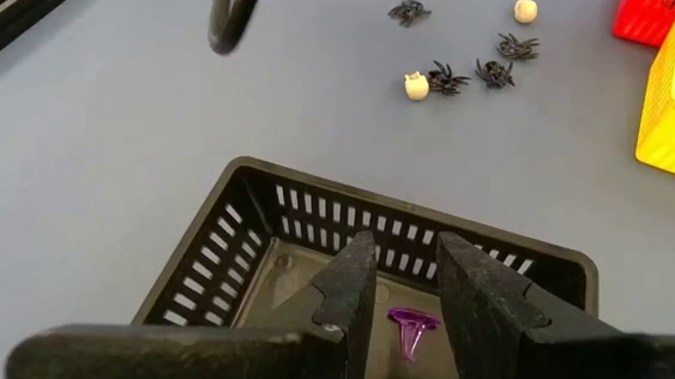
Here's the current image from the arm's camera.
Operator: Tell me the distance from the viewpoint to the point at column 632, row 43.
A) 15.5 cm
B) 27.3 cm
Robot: B) 27.3 cm
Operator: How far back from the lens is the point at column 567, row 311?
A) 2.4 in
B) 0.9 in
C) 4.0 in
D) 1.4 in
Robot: A) 2.4 in
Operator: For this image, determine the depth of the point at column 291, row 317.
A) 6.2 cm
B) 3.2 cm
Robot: A) 6.2 cm
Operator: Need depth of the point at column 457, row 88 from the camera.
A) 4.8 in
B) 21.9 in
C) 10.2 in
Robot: C) 10.2 in
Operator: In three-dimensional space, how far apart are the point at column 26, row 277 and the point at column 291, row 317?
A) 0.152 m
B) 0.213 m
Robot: B) 0.213 m
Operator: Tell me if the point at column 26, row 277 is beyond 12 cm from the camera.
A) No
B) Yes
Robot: B) Yes
